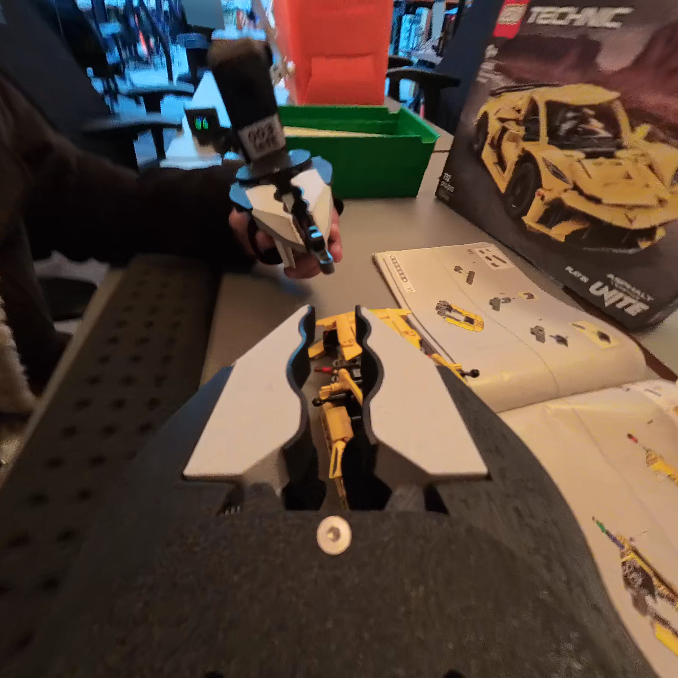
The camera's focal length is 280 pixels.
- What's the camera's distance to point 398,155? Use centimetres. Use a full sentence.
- The range from the camera to point 398,155 is 48.1cm.
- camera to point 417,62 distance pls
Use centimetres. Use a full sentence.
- In this image, the depth of point 417,62 is roughly 297.1cm.
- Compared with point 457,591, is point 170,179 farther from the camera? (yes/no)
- yes
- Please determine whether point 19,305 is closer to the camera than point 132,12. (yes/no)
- yes
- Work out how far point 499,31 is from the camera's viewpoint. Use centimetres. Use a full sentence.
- In this image, the depth of point 499,31 is roughly 38.0cm.
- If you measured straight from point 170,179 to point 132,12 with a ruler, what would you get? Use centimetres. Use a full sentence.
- A straight line from point 170,179 to point 132,12 would be 582.5cm long.
